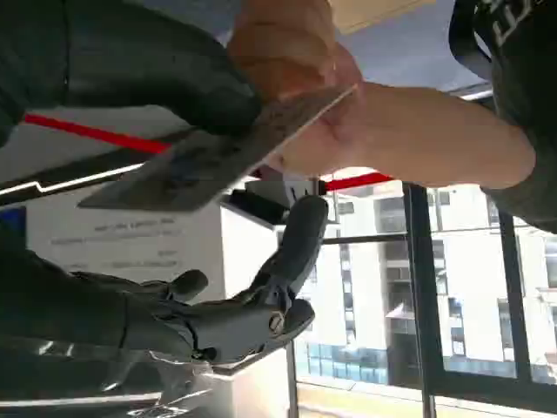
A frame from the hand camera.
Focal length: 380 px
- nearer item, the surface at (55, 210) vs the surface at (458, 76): the surface at (458, 76)
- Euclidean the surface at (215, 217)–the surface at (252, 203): 1.98 m
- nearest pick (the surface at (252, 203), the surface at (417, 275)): the surface at (252, 203)
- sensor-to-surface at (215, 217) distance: 3.15 m
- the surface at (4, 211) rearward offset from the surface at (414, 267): 1.46 m
